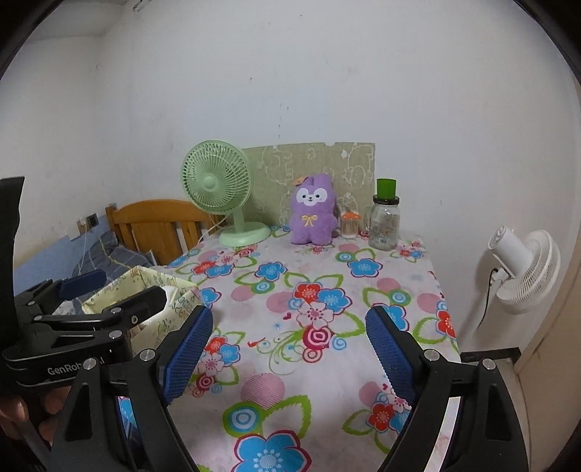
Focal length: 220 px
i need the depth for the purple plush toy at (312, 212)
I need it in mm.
618
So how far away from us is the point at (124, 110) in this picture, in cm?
77.8
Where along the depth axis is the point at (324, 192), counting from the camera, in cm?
63.4
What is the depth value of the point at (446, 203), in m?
0.581
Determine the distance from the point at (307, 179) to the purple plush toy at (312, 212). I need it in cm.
12.5
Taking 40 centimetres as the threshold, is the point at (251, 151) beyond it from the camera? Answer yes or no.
Yes.
